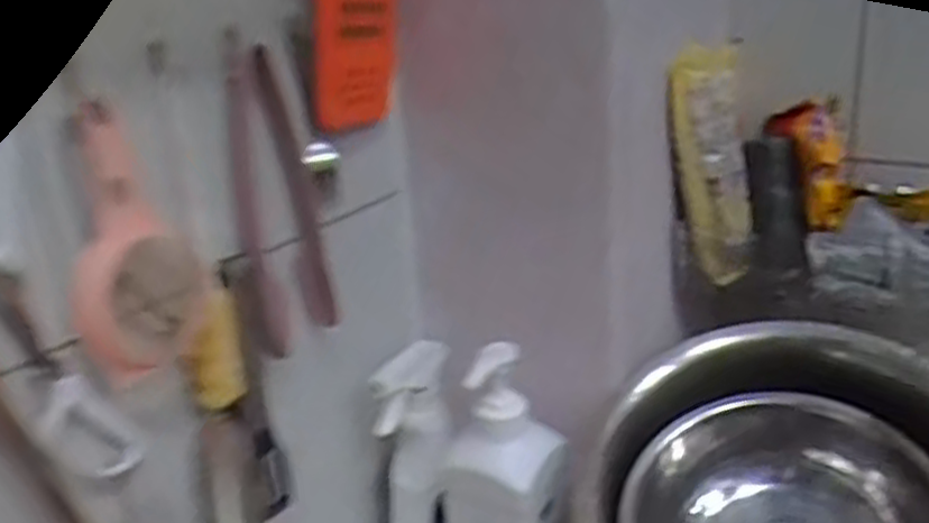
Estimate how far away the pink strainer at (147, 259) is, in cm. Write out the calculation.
Edge pixels: (76, 113), (199, 322)
Real span ≈ 14.1 cm
Span in pixels = √((199 - 76)² + (322 - 113)²) = 243 px
Focal length ≈ 850 px
Depth = focal length · real span / span in pixels = 850 · 14.1 / 243 = 49.3 cm
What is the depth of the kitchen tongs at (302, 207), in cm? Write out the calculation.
Edge pixels: (224, 33), (288, 342)
Real span ≈ 21.2 cm
Span in pixels = √((288 - 224)² + (342 - 33)²) = 316 px
Depth = focal length · real span / span in pixels = 850 · 21.2 / 316 = 57.0 cm
